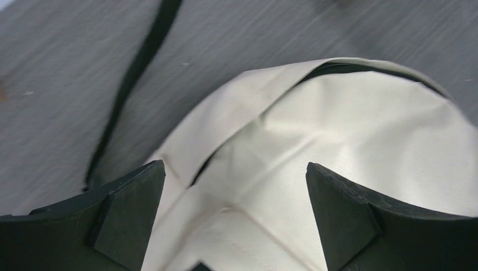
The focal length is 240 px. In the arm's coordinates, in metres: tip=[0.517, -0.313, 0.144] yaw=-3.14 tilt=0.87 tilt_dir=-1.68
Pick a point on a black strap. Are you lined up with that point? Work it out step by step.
Black strap: pixel (135, 70)
Where the gripper would land if lowered vertically: (224, 157)
Offset right in the picture ≈ -0.088 m
Offset up in the picture ≈ 0.084 m
Picture right, in the arm's axes = (cos(yaw), sin(yaw)) = (cos(-3.14), sin(-3.14)) = (-1.000, -0.002)
Picture up, in the arm's axes = (-sin(yaw), cos(yaw)) = (0.002, -1.000)
Move = offset right × picture right + offset up × picture up = -0.088 × (-1.000, -0.002) + 0.084 × (0.002, -1.000) = (0.088, -0.084) m
New position = tip + move = (0.517, -0.313) + (0.088, -0.084) = (0.605, -0.397) m
Length of the move = √(0.088² + (-0.084)²) = 0.122 m
Lined up (within 0.02 m)? 0.122 ≥ 0.02, so no
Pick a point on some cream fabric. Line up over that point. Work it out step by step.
Cream fabric: pixel (364, 123)
Where the gripper would land if lowered vertically: (224, 157)
Offset right in the picture ≈ 0.115 m
Offset up in the picture ≈ 0.029 m
Picture right, in the arm's axes = (cos(yaw), sin(yaw)) = (cos(-3.14), sin(-3.14)) = (-1.000, -0.002)
Picture up, in the arm's axes = (-sin(yaw), cos(yaw)) = (0.002, -1.000)
Move = offset right × picture right + offset up × picture up = 0.115 × (-1.000, -0.002) + 0.029 × (0.002, -1.000) = (-0.115, -0.029) m
New position = tip + move = (0.517, -0.313) + (-0.115, -0.029) = (0.402, -0.342) m
Length of the move = √((-0.115)² + (-0.029)²) = 0.119 m
Lined up before moving (within 0.02 m)? 0.119 ≥ 0.02, so no
